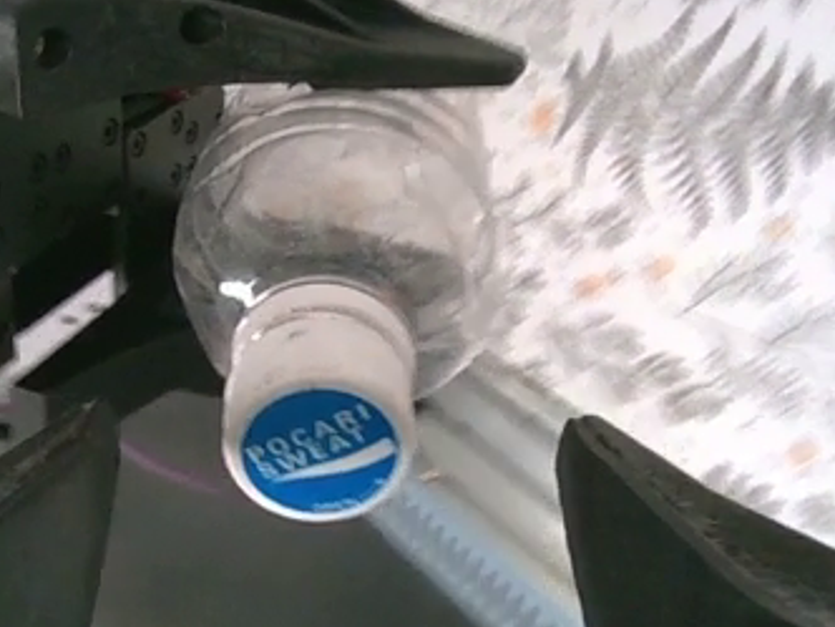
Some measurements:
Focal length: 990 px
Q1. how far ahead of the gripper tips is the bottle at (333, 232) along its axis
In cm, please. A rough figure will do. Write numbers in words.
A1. Five centimetres.

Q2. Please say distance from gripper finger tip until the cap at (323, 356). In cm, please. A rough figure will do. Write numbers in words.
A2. One centimetre.

